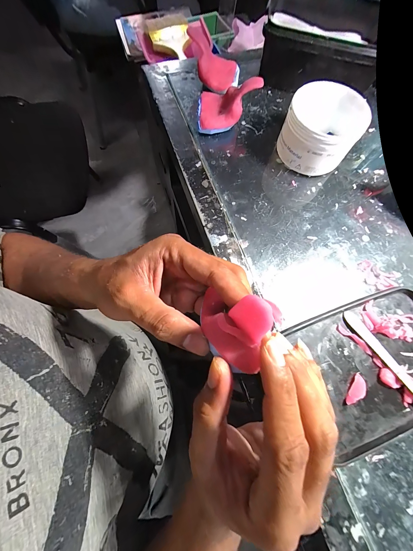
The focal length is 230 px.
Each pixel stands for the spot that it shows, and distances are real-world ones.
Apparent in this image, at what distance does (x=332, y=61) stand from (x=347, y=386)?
0.41 m

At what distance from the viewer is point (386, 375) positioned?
0.22 metres

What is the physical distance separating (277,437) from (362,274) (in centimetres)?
23.1

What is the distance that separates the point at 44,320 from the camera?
0.633ft

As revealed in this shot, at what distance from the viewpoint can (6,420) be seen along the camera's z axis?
0.14m

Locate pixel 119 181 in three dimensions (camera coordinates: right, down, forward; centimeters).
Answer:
(-47.4, -51.5, 123.8)

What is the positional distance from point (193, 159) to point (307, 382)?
11.52 inches

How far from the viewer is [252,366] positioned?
5.05 inches

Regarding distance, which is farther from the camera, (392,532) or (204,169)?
(204,169)

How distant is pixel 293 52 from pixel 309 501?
0.46m

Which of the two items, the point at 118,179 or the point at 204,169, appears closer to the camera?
the point at 204,169

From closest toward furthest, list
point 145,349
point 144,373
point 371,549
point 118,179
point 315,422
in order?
point 315,422, point 371,549, point 144,373, point 145,349, point 118,179

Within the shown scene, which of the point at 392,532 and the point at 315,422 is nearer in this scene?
the point at 315,422

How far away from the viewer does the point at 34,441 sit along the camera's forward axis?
148 mm

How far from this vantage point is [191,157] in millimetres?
308

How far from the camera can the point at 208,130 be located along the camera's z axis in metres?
0.31

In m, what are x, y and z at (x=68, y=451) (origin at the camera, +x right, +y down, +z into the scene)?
(-0.102, 0.130, 0.167)

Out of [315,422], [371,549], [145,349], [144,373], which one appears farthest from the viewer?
[145,349]

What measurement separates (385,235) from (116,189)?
1.22 meters

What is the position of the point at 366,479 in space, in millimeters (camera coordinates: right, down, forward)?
(140, 178, 198)

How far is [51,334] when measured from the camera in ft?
0.62

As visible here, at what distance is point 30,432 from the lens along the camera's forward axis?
0.15 metres

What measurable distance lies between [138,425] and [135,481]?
57 mm
